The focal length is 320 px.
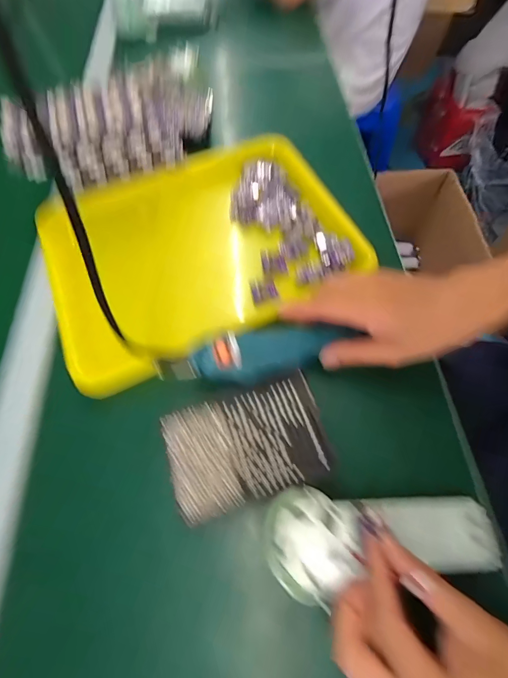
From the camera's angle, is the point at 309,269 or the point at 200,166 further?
the point at 200,166

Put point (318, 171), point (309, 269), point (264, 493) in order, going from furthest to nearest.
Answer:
point (318, 171) → point (309, 269) → point (264, 493)

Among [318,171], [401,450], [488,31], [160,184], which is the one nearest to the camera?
[401,450]

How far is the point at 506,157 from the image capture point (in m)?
1.085

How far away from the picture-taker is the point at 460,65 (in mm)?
1264

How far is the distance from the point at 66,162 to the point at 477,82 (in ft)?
4.772

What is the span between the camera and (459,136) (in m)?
1.247

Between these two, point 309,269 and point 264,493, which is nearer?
point 264,493

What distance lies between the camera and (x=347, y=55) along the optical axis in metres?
0.758

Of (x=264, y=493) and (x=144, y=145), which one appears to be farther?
(x=144, y=145)

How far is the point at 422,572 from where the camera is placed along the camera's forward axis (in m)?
0.221

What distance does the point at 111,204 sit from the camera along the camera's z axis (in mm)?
401

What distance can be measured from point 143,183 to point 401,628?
0.480m

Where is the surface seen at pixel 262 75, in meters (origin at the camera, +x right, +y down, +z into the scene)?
(0.017, -0.494, 0.597)

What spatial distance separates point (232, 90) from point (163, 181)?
376mm

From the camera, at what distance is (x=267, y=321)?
1.042ft

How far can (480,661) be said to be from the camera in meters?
0.188

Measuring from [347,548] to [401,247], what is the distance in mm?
976

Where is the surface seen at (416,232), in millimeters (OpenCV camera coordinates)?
(495, -326, 996)

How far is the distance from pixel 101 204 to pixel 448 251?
99.3 centimetres

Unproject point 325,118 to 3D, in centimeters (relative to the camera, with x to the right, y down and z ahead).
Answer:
(14.6, -44.9, 65.2)

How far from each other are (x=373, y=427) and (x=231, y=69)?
667 mm

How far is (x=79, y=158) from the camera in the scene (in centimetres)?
36.4
